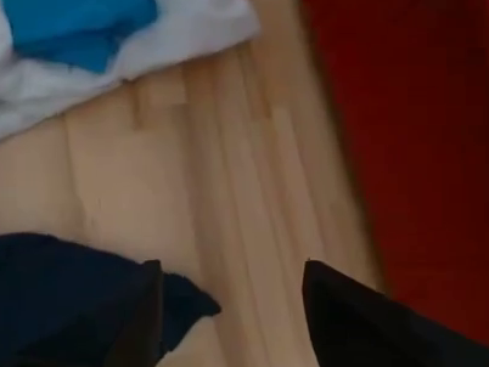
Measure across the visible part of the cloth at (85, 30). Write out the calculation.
Actual span ≈ 11.4 cm
Endpoints: (11, 30), (136, 30)
Apparent span = 136 - 11 = 125 px
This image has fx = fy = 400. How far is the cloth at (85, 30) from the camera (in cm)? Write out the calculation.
Depth = focal length · actual span / apparent span = 400 · 11.4 / 125 = 36.5 cm
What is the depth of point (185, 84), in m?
0.447
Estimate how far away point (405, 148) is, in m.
0.349
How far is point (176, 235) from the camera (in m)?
0.421
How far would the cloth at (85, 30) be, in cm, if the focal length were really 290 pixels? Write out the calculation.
Depth = focal length · actual span / apparent span = 290 · 11.4 / 125 = 26.4 cm
